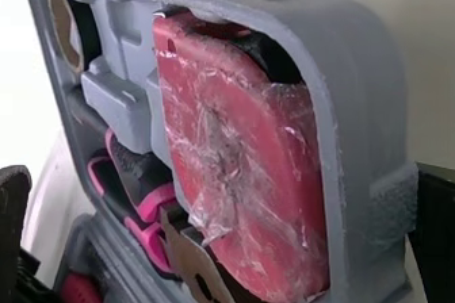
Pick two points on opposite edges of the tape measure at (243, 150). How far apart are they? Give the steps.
Real size ≈ 5.2 cm
Opposite edges: (229, 39), (263, 300)
Size in pixels = √((263 − 229)² + (300 − 39)²) = 263 px
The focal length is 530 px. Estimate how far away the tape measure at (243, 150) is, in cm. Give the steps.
Depth = focal length × real size ÷ size in pixels = 530 × 5.2 ÷ 263 = 10.5 cm
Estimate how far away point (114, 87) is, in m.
0.18
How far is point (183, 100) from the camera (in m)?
0.12
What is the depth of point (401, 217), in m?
0.08
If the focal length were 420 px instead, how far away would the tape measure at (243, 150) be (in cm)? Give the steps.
Depth = focal length × real size ÷ size in pixels = 420 × 5.2 ÷ 263 = 8.3 cm
